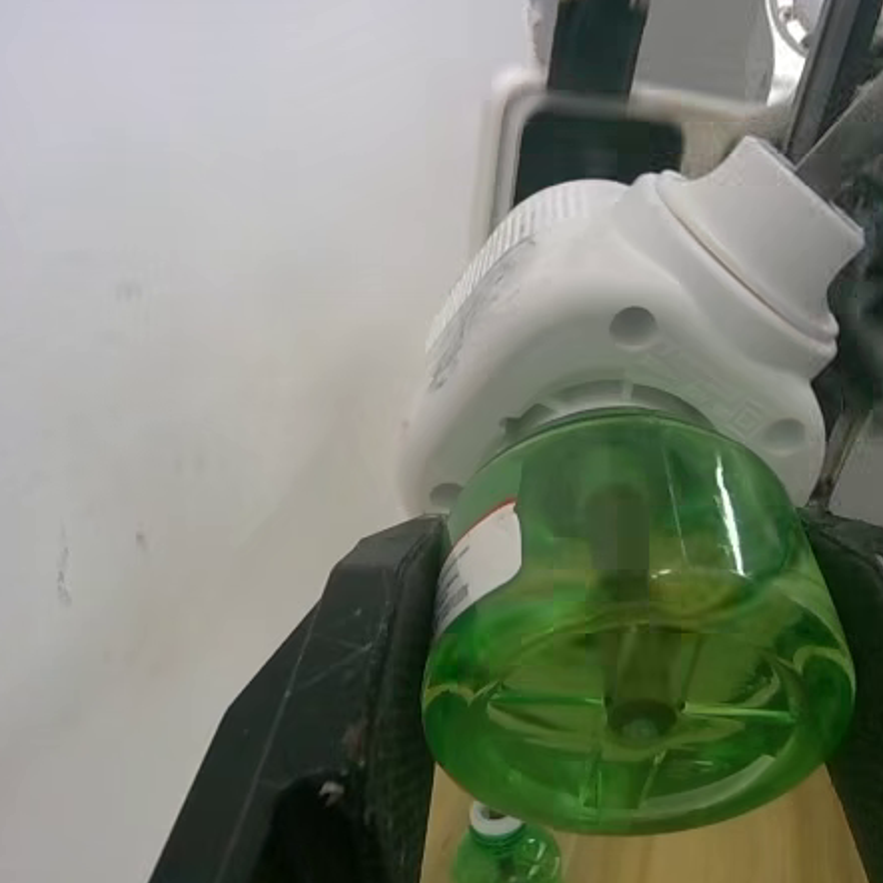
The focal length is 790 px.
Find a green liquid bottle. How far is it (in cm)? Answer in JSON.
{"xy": [640, 668], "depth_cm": 7.1}
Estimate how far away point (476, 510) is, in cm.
8.3
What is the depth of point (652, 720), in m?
0.07
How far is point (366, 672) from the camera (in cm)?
6.3
